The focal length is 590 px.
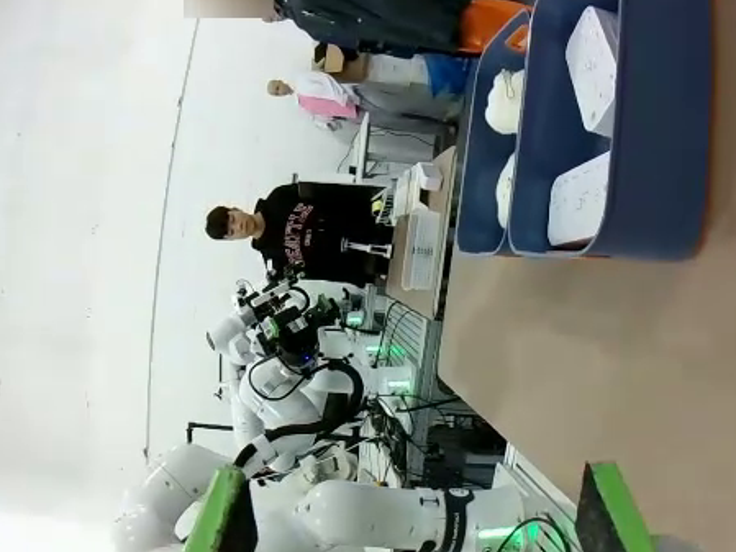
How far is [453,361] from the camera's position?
1.088 metres

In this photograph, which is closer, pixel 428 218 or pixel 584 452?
pixel 584 452

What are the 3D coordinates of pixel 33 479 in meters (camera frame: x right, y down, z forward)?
(-2.733, 1.591, 4.093)

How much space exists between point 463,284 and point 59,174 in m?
4.559

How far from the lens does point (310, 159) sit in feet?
18.341

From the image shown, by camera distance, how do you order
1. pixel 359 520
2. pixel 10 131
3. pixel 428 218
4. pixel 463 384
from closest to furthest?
pixel 359 520, pixel 463 384, pixel 428 218, pixel 10 131

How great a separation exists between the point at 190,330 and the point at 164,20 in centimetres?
293.2

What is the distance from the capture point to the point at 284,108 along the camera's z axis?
5542 millimetres

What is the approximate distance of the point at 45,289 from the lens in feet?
14.410

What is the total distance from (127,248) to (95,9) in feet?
7.649

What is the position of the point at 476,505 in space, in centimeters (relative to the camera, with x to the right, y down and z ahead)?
(18.8, 40.0, 97.3)

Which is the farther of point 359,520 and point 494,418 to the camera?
point 359,520

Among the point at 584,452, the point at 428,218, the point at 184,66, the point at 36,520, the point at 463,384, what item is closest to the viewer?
the point at 584,452

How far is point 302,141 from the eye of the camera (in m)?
5.576

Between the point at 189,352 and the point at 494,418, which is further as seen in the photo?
the point at 189,352

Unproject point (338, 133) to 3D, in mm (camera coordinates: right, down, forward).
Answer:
(-294, -1398, 5713)

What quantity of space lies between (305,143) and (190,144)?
3.607 ft

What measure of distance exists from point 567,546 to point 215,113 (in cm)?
515.4

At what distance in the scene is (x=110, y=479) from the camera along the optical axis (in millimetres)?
4373

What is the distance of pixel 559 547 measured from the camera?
2.704ft

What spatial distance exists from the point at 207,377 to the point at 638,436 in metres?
4.831

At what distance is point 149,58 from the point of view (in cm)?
501.0

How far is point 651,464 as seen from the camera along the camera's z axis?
1.409ft
